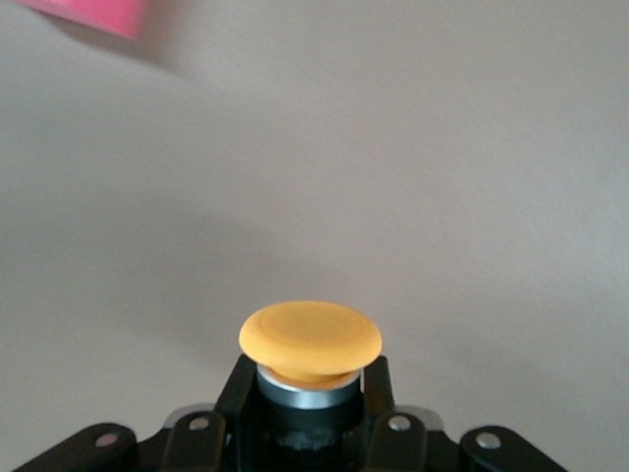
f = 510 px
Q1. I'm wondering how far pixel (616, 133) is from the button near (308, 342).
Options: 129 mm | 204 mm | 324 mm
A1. 204 mm

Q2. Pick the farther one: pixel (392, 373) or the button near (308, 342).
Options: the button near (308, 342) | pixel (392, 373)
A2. pixel (392, 373)

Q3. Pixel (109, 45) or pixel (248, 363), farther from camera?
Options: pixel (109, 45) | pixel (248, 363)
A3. pixel (109, 45)

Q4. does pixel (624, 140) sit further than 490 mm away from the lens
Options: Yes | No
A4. No

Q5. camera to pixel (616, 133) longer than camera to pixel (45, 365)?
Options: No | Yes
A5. No

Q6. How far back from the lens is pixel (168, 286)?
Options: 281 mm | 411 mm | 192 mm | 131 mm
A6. 281 mm

